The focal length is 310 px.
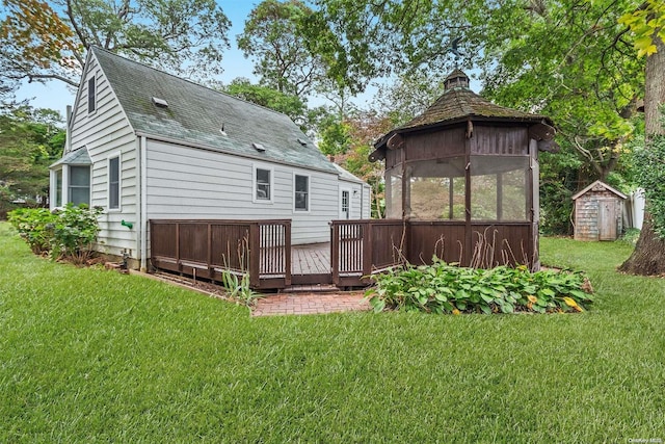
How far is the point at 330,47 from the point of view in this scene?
6520 mm

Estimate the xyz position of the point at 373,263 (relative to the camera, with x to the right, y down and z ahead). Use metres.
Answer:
(0.67, 0.68, 5.09)

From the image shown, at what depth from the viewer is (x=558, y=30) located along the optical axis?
302 inches

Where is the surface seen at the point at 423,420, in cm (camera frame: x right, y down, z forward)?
(58, 126, 198)

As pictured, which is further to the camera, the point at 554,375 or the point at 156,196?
the point at 156,196

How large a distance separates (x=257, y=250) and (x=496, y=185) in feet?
13.8

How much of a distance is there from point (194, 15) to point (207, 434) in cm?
2090

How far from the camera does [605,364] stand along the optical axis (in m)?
2.61

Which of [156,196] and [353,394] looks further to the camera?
[156,196]

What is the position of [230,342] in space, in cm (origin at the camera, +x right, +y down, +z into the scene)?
(-100, 118, 304)

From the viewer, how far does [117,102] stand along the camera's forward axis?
272 inches

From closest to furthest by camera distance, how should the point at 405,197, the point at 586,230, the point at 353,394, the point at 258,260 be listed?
the point at 353,394 < the point at 258,260 < the point at 405,197 < the point at 586,230

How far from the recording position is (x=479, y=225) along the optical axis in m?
5.30

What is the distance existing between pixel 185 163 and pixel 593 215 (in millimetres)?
14737

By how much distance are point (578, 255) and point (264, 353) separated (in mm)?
9673

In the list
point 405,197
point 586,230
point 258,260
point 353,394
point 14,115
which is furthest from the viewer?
point 14,115

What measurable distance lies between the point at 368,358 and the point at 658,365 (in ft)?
7.85

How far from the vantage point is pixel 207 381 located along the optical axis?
7.91 feet

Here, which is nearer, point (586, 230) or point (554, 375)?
point (554, 375)

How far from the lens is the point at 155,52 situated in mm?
17016

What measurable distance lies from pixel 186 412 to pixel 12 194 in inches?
1093

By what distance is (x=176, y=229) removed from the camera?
5941mm

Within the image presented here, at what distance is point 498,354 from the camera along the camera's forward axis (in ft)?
9.18
